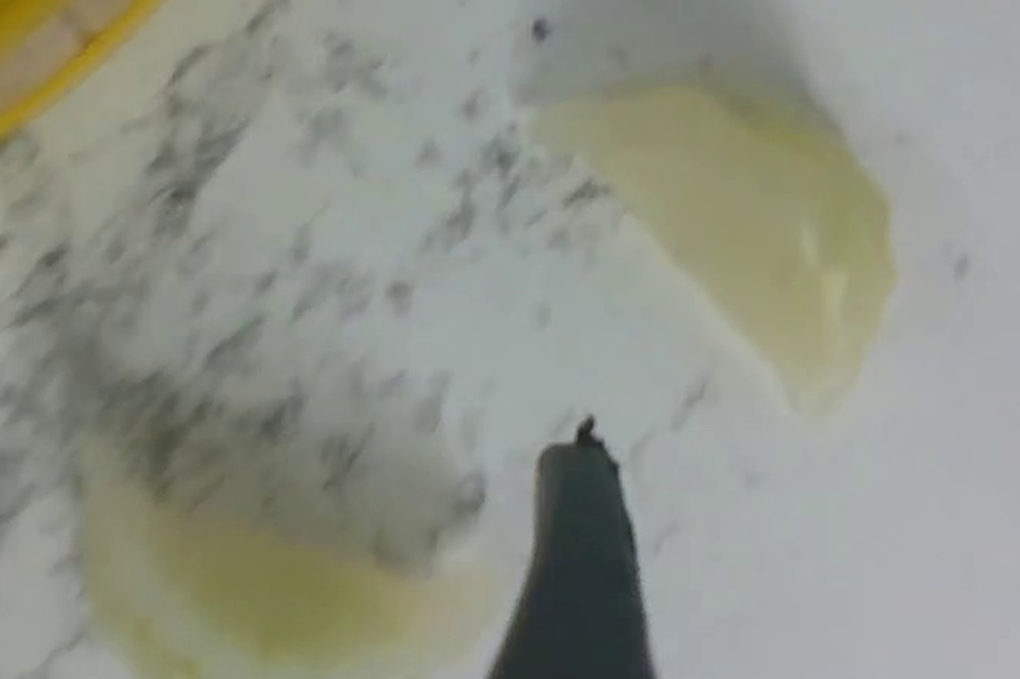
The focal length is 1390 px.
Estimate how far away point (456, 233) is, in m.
0.204
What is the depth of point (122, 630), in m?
0.195
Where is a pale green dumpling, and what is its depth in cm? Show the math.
Position in the image: (746, 188)
Edge pixels: (643, 89), (874, 335)
Apparent span = sqrt((874 - 643)**2 + (335 - 89)**2) = 337 px
Physical span ~ 5.1 cm
Distance = focal length * physical span / apparent span = 1390 * 5.1 / 337 = 21.0 cm
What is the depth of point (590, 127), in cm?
20.7
